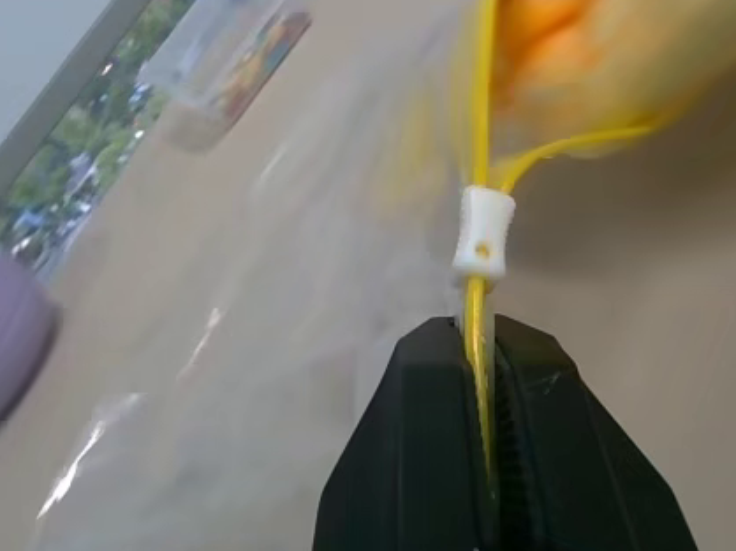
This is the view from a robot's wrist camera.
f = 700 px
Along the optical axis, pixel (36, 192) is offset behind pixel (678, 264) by 57.2 centimetres.
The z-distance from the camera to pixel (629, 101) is 11.4 centimetres.
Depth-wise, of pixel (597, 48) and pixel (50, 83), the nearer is pixel (597, 48).
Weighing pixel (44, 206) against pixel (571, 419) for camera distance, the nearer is pixel (571, 419).
